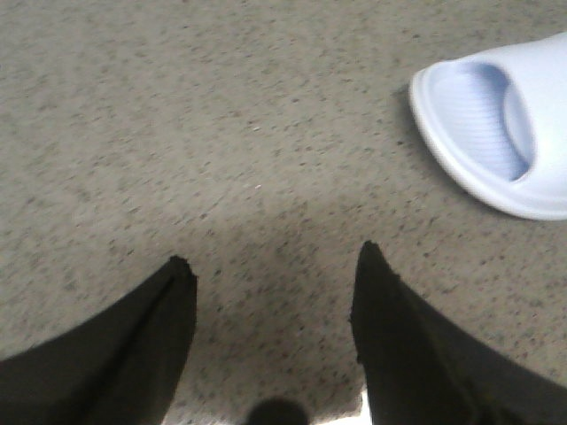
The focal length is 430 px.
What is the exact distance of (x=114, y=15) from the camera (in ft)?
0.933

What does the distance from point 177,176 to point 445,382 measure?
200 mm

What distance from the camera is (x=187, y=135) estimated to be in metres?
0.257

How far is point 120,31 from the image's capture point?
0.920 ft

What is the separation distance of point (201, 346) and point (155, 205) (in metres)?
0.080

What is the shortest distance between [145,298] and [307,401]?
0.149 metres

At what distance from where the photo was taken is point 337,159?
25.6 cm

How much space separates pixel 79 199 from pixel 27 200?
0.091 feet

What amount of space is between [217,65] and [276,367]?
0.594 ft

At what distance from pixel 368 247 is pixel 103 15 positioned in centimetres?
24.9

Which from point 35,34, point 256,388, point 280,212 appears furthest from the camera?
point 35,34

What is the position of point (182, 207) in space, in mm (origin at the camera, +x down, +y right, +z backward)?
(8, -57, -242)

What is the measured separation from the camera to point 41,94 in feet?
0.862

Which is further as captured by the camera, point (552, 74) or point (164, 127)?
point (164, 127)

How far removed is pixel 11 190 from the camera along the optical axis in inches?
9.50

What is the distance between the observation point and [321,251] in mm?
237

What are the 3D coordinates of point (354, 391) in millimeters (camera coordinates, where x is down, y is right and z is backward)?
(97, 35, -214)

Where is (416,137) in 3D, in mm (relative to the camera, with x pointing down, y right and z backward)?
(-33, 80, -263)

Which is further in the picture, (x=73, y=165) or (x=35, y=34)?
(x=35, y=34)

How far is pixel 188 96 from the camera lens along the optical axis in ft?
0.874

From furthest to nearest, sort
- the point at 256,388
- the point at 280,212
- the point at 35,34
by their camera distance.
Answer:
1. the point at 35,34
2. the point at 280,212
3. the point at 256,388

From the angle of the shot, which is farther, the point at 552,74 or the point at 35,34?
the point at 35,34

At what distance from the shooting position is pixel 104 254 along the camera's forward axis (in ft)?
0.760
